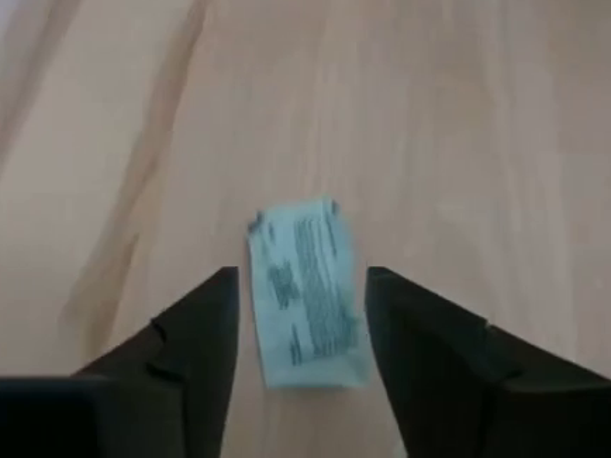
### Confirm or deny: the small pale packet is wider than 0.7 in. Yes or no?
yes

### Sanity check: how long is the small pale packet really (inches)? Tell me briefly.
Probably 2.2 in.

